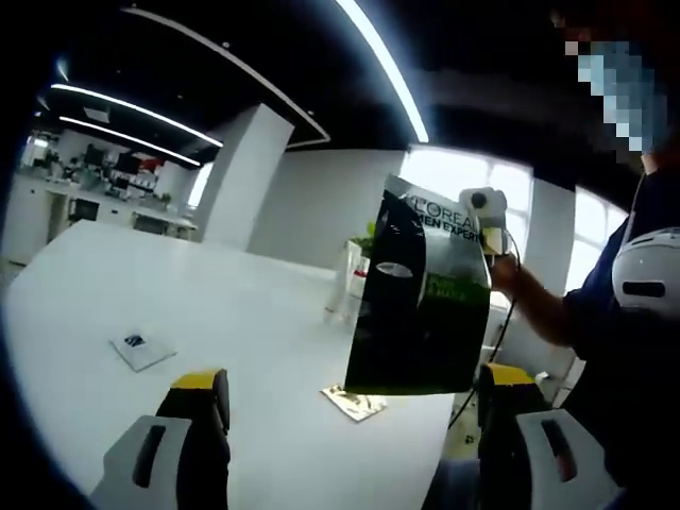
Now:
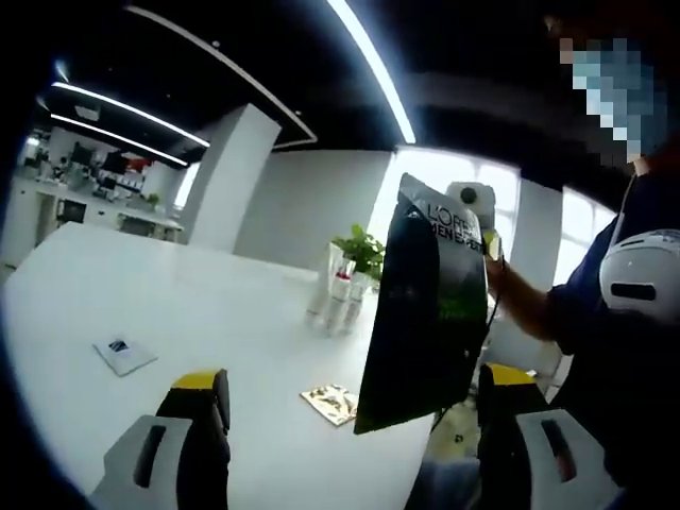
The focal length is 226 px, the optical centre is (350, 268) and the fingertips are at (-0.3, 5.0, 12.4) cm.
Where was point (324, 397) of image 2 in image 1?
[344, 393]
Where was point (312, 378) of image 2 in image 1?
[331, 375]
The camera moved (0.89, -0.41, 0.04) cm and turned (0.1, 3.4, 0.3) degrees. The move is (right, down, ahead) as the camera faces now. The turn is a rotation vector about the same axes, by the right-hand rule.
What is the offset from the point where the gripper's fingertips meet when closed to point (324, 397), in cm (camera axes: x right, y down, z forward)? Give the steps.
Same point in image 1: (344, 393)
Lens distortion: too large to triangulate
Estimated depth: about 23.1 cm
Right of the camera: about -3.0 cm
Down from the camera: about 15.1 cm
Offset = (right, down, depth) - fingertips = (-3.0, 15.1, 23.1) - (-0.3, 5.0, 12.4) = (-2.7, 10.1, 10.7) cm
Would the fingertips close on that exact spot? no
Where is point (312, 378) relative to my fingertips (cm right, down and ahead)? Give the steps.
Same point in image 1: (331, 375)
Lens distortion: small
Corrected for the turn = (331, 375) rotated by (-0.1, -3.4, -0.3) degrees = (318, 376)
Parallax in x = 318 - 312 = 6 px, too small to triangulate
Estimated depth: about 27.0 cm
Right of the camera: about -5.0 cm
Down from the camera: about 14.6 cm
Offset = (right, down, depth) - fingertips = (-5.0, 14.6, 27.0) - (-0.3, 5.0, 12.4) = (-4.7, 9.6, 14.6) cm
Would the fingertips close on that exact spot? no
